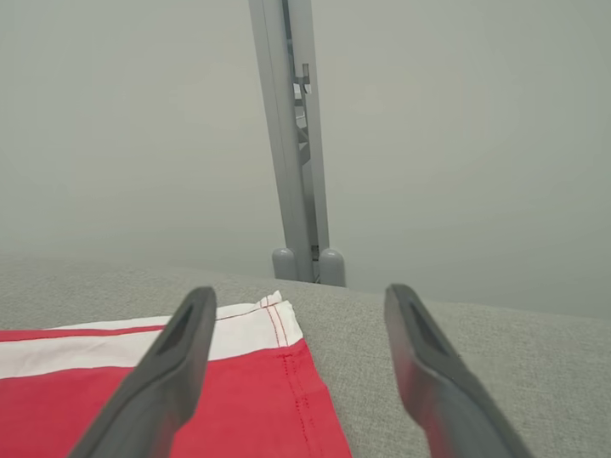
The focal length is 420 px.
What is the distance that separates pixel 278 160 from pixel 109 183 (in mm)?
330

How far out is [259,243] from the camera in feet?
2.197

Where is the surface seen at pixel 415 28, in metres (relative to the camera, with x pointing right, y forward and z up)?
(0.118, 0.468, 0.216)

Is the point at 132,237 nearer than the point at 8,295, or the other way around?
the point at 8,295

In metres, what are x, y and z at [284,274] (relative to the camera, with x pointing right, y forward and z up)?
(-0.036, 0.667, -0.073)

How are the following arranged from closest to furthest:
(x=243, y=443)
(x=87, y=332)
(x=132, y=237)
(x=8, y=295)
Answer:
(x=243, y=443) < (x=87, y=332) < (x=8, y=295) < (x=132, y=237)

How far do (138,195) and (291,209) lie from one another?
28.2 centimetres

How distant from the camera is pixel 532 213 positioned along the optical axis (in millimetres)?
504

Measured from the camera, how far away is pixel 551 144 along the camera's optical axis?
18.35 inches

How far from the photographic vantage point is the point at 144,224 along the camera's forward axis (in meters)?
0.742

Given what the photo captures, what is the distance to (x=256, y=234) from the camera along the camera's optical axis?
0.664 meters

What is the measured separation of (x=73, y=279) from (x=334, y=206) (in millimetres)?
351

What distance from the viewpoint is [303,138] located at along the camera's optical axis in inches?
22.75

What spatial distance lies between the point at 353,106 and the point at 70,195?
0.561 m

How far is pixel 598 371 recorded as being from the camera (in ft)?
0.762

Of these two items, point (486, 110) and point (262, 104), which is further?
point (262, 104)

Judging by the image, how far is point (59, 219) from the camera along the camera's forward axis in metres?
0.821

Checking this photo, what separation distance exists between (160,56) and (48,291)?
0.365 m

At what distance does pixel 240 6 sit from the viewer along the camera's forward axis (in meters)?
0.517

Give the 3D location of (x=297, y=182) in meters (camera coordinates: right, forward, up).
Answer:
(-0.014, 0.605, 0.066)

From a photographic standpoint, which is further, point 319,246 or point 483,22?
point 319,246

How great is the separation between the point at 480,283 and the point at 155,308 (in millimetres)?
434

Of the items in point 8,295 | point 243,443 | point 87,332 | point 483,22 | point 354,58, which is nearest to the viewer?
point 243,443
